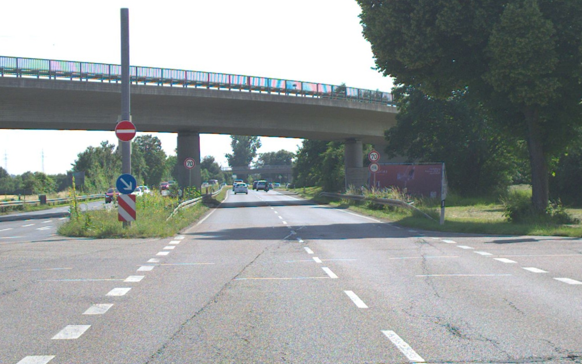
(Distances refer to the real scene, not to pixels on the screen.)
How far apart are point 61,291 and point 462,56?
113ft

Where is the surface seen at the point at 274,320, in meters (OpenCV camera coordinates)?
(-0.19, 1.52, 16.68)

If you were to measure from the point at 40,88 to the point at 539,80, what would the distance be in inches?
1251

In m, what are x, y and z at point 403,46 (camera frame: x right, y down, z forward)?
(3.97, -4.73, 53.33)

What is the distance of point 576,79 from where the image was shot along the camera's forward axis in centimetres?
5253

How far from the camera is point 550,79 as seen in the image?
5000 centimetres

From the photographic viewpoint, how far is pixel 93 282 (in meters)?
23.2

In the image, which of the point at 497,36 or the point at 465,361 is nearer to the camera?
the point at 465,361

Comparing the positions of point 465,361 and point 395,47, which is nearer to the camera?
point 465,361

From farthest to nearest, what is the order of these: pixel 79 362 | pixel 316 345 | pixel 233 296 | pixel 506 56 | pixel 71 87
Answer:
pixel 71 87 > pixel 506 56 > pixel 233 296 > pixel 316 345 > pixel 79 362

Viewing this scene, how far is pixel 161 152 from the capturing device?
141ft

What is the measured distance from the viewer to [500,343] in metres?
14.4

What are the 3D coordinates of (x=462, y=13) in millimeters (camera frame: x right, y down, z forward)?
(5826, -5682, 51317)

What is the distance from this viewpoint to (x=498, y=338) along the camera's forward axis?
14.9m

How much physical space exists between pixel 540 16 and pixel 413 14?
5002 millimetres

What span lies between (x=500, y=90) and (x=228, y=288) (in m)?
34.1

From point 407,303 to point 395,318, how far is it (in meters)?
2.17

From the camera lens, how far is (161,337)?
1488 centimetres

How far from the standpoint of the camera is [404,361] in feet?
42.1

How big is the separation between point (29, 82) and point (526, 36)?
31.9 meters

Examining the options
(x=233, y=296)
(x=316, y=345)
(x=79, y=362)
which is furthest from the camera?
(x=233, y=296)

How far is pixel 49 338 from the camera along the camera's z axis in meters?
14.7

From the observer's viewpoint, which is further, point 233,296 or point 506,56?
point 506,56
